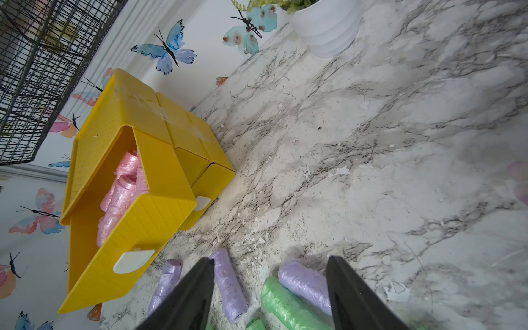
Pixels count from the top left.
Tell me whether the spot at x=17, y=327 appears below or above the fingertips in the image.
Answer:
Below.
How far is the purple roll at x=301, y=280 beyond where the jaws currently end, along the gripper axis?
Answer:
9.7 centimetres.
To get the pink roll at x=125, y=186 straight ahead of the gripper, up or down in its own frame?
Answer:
Down.
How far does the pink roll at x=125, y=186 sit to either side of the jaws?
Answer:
20.4 centimetres left.
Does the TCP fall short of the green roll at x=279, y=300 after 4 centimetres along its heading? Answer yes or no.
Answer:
Yes.
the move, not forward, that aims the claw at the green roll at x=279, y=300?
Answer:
1.9 centimetres right and 18.8 centimetres down.
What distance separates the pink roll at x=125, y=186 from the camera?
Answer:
26.7 centimetres.
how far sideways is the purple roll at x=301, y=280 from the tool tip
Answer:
4.8 centimetres right.
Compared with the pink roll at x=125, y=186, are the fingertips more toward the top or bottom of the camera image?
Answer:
Bottom.
